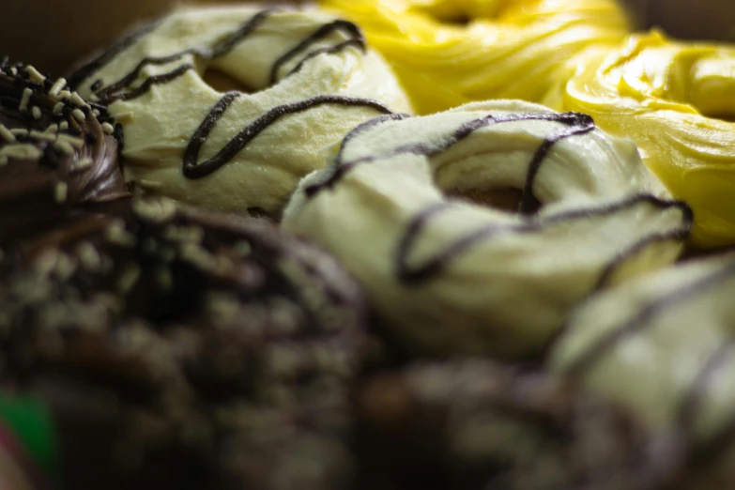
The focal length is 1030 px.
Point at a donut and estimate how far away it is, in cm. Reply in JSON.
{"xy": [493, 244], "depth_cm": 21.5}
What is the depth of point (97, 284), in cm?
21.6
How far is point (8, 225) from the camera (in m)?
0.24
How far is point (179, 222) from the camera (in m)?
0.22
